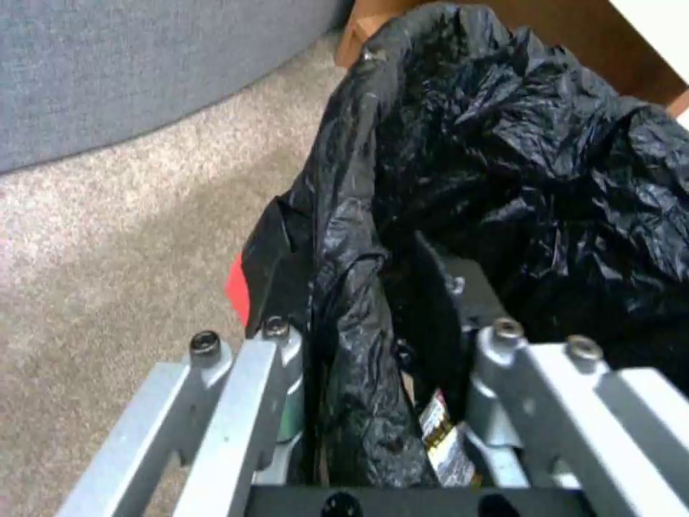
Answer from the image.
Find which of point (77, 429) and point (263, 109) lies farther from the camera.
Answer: point (263, 109)
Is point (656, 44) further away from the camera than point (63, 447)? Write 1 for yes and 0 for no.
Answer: 1
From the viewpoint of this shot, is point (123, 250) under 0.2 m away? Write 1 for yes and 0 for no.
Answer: 0
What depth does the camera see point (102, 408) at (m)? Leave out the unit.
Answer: 0.27
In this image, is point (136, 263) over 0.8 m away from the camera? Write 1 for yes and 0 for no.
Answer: 0
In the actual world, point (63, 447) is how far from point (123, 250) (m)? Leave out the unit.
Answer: 0.13
